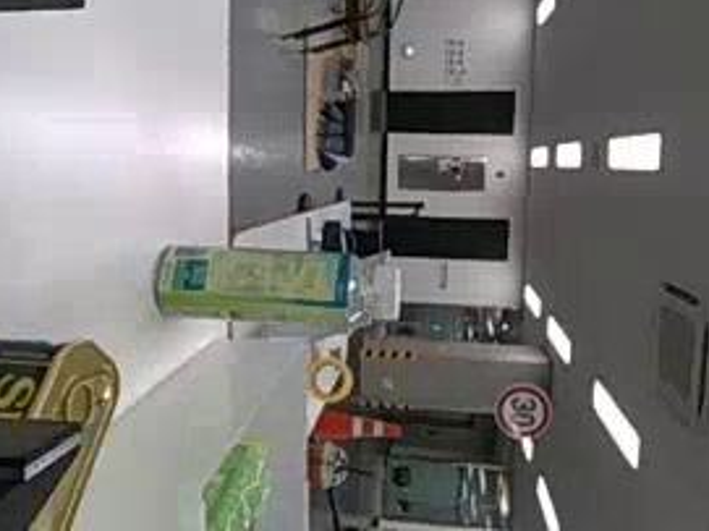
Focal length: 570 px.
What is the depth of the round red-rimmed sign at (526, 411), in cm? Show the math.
Physical span ~ 43.9 cm
Endpoints: (495, 411), (550, 411)
Apparent span = 550 - 495 = 55 px
Depth = focal length * physical span / apparent span = 570 * 43.9 / 55 = 455.0 cm
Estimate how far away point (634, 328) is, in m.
4.726
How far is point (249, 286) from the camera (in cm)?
41.0
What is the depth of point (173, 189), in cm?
45.7
